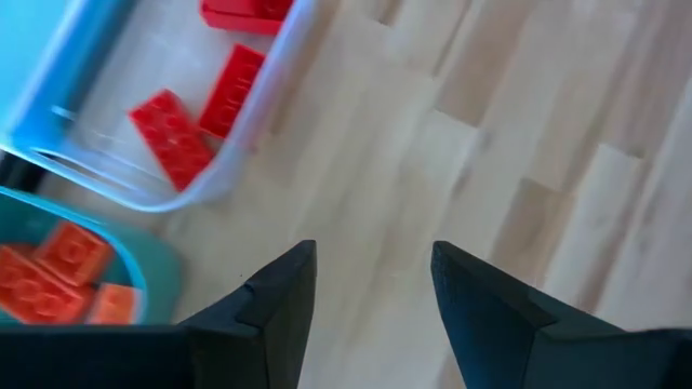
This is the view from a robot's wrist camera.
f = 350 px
[request] Which is the more faraway one, point (74,300) or point (215,312)?
[reply] Point (74,300).
[request] What depth does the camera see point (193,121) at?
[reply] 25.5 centimeters.
[request] How far from point (462,262) is point (215,312)?
[reply] 5.9 centimeters.
[request] Need to know how much deeper point (40,104) is than point (296,350).
[reply] 14.5 centimeters.
